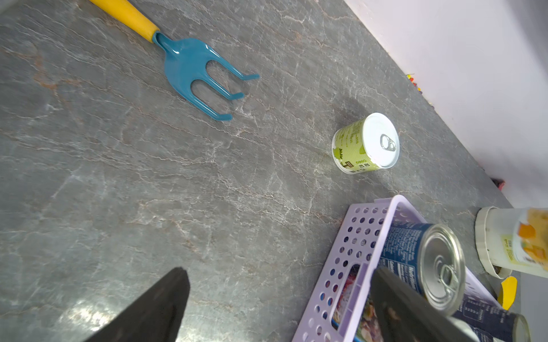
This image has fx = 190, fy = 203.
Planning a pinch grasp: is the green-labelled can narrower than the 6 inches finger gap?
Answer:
yep
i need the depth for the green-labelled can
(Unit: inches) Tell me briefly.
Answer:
Depth: 10.1 inches.
